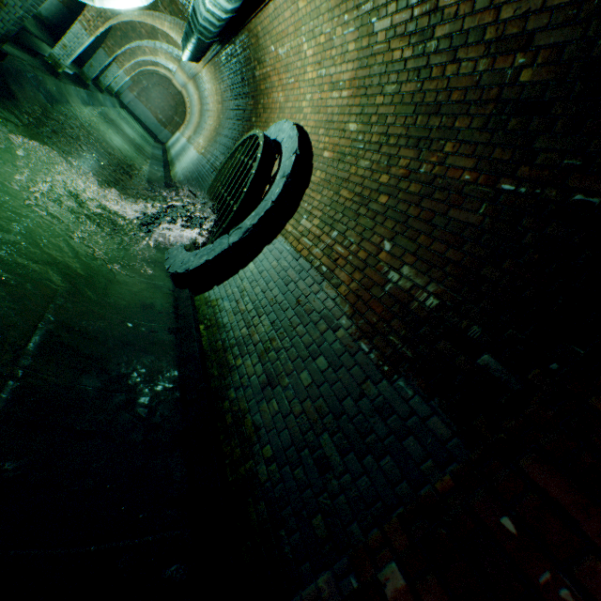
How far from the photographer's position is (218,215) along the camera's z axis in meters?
5.47

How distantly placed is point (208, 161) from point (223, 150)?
0.86 m

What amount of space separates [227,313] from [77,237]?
2977 mm

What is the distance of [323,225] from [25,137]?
646 centimetres

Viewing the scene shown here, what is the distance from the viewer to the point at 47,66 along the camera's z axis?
984 centimetres

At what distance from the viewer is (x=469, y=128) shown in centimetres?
233

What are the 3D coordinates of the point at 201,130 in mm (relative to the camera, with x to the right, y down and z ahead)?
(-5205, -8955, 15789)

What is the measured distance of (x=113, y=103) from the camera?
2097cm

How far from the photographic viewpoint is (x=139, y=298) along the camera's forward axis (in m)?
4.32

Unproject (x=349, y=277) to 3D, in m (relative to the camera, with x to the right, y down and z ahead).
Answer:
(0.46, -0.22, 2.82)

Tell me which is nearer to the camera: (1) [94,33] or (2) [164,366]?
(2) [164,366]

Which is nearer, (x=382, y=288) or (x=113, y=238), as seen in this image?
(x=382, y=288)

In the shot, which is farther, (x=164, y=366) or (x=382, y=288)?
(x=164, y=366)

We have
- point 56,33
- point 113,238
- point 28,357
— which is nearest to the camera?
point 28,357

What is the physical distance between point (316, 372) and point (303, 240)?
180cm

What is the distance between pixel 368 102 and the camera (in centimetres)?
346

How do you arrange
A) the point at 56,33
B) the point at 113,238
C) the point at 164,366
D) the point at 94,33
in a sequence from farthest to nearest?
the point at 56,33, the point at 94,33, the point at 113,238, the point at 164,366

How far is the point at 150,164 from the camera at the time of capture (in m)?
14.8

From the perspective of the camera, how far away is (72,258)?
421 cm

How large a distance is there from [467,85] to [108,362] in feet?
13.2

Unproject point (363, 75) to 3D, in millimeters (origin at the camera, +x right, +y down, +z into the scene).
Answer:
(739, -2621, 3502)

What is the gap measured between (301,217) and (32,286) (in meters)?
3.17

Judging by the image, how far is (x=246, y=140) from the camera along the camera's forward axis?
568cm
